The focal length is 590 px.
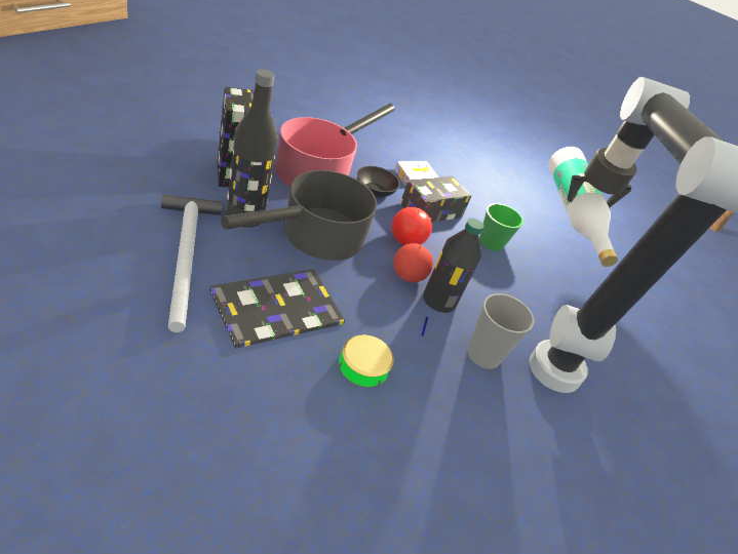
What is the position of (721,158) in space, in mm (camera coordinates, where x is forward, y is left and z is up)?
(682, -413, 139)

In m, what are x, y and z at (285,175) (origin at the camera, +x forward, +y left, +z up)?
(1.273, 0.181, 0.220)

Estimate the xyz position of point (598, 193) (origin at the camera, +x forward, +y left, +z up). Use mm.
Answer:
(1151, -454, 165)

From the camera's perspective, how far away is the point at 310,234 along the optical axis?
1.099m

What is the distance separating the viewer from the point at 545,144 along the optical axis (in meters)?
1.789

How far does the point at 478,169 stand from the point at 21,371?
115.3 cm

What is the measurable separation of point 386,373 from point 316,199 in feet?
1.502

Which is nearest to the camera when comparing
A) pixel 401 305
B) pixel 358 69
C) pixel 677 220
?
pixel 677 220

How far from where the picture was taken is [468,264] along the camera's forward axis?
1.028 m

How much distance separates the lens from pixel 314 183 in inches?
47.13

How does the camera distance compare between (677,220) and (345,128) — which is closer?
(677,220)

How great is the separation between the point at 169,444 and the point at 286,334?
0.842 feet

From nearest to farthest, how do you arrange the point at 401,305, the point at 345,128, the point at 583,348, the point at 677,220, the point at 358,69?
the point at 677,220
the point at 583,348
the point at 401,305
the point at 345,128
the point at 358,69

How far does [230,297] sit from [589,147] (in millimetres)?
1355

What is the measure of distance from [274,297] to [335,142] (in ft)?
1.646

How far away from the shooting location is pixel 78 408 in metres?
0.787

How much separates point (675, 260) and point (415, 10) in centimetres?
197.9

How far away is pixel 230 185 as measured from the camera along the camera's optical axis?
1.102 m

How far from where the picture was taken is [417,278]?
43.90 inches

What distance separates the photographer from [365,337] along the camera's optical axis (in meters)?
0.964

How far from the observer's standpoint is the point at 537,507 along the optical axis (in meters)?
0.852

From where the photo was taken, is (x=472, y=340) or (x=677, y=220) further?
(x=472, y=340)

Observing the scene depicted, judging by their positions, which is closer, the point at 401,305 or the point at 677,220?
the point at 677,220
